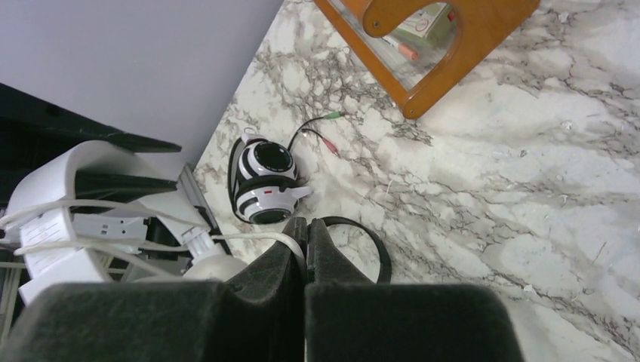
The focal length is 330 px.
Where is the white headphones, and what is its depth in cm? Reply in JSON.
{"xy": [265, 192], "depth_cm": 48.2}
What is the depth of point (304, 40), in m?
0.658
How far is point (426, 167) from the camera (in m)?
0.406
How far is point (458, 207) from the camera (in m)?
0.368
